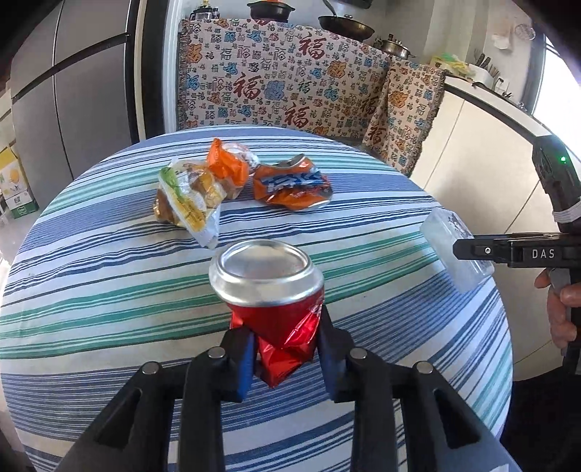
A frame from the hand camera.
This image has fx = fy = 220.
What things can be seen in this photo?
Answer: There is a striped tablecloth on a table, some crumpled cans and wrappers, black robot grippers, a patterned cloth, pans and part of a person's hand.
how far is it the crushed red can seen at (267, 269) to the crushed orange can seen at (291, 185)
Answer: 14 cm
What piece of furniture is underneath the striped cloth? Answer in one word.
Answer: Table
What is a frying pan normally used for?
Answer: Cooking food
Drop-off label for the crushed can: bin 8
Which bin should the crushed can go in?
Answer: Bin 8
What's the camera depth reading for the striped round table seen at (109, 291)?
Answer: 13 cm
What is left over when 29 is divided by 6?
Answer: The remainder is 5, because 6 times 4 is 24.
